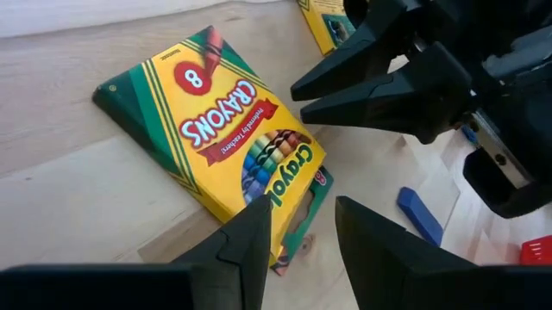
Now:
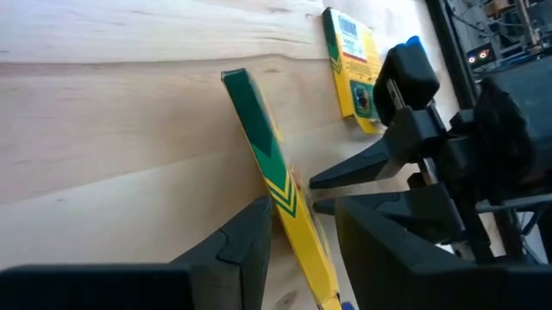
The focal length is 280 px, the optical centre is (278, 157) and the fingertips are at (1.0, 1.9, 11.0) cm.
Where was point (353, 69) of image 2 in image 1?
[322, 2]
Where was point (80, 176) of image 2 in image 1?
[45, 151]
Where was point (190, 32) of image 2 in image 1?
out of view
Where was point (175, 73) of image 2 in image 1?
[125, 34]
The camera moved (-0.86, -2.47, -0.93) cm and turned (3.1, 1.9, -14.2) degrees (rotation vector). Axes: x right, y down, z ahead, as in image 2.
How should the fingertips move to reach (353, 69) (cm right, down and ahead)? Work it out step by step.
Match in image 1: (322, 2)
Lens distortion: small
Without the rotation = (322, 2) rotated by (-3.1, -1.9, 14.2) degrees = (345, 36)
Parallax in y = 36 - 69 = -33 px
Pixels from centre = 36 - 157 = -121 px
Depth = (focal length * move down - pixels from centre * move ahead) / parallax = (280 * (-2.47) - (-121) * (-0.93)) / (-33) = (-691.6 - 112.53) / (-33) = -804.13 / (-33) = 24.4 cm
Right of the camera = (x - centre x) * depth / focal length = (353 - 278) * 24.4 / 280 = 6.5 cm
Down from the camera = (y - centre y) * depth / focal length = (69 - 157) * 24.4 / 280 = -7.7 cm
Offset = (right, down, depth) - fingertips = (6.5, -7.7, 24.4) - (1.0, 1.9, 11.0) = (5.5, -9.6, 13.4) cm
Between the fingers? no
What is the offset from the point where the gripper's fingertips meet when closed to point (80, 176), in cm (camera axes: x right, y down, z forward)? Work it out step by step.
Match in image 1: (45, 151)
Lens distortion: small
Without the rotation = (45, 151) rotated by (-3.1, -1.9, 14.2) degrees = (37, 107)
Parallax in y = 107 - 176 = -69 px
Pixels from centre = 107 - 157 = -50 px
Depth = (focal length * move down - pixels from centre * move ahead) / parallax = (280 * (-2.47) - (-50) * (-0.93)) / (-69) = (-691.6 - 46.5) / (-69) = -738.1 / (-69) = 10.7 cm
Right of the camera = (x - centre x) * depth / focal length = (80 - 278) * 10.7 / 280 = -7.6 cm
Down from the camera = (y - centre y) * depth / focal length = (176 - 157) * 10.7 / 280 = 0.7 cm
Offset = (right, down, depth) - fingertips = (-7.6, 0.7, 10.7) - (1.0, 1.9, 11.0) = (-8.6, -1.2, -0.3) cm
Between the fingers? no
